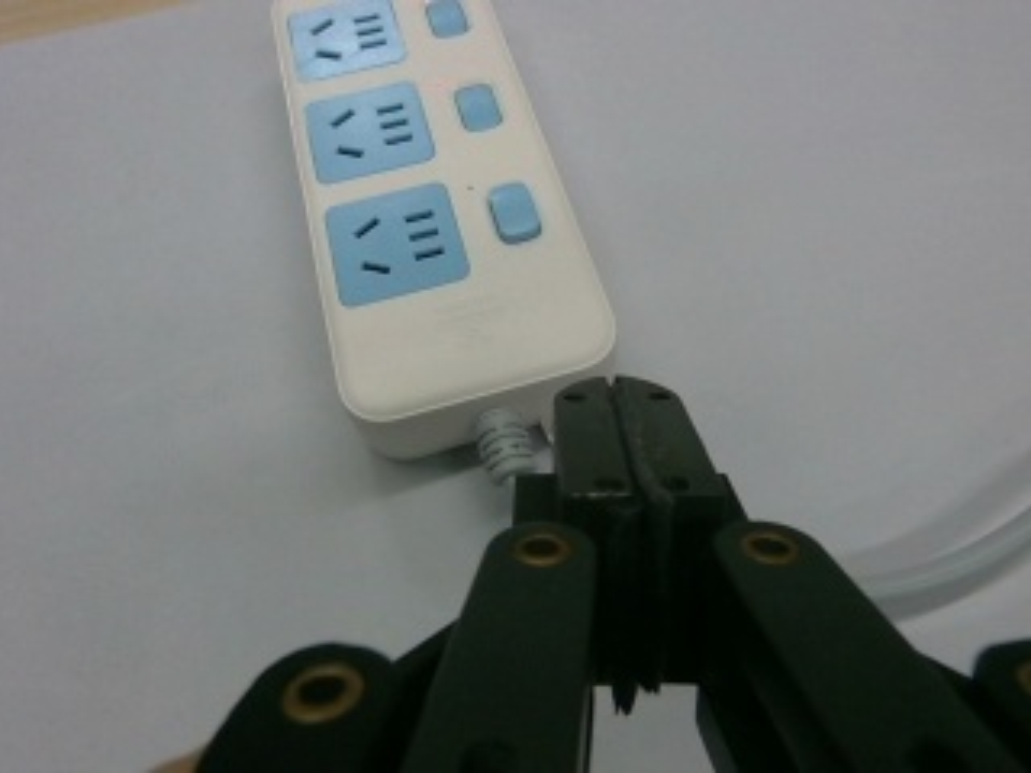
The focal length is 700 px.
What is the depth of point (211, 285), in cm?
21.6
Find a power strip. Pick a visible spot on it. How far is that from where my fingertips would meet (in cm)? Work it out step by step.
Where the fingertips would meet: at (613, 433), depth ≈ 11.4 cm
Power strip: at (472, 323), depth ≈ 17.4 cm
Ahead = object depth - fingertip depth = 17.4 - 11.4 = 6.0 cm
Right of the fingertips ≈ -3.0 cm
Down from the fingertips ≈ -2.3 cm
Straight-line distance = sqrt(ahead^2 + right^2 + down^2) = sqrt(6.0^2 + (-3.0)^2 + (-2.3)^2) = 7.1 cm
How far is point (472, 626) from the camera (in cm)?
6.1
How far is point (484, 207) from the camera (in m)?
0.191
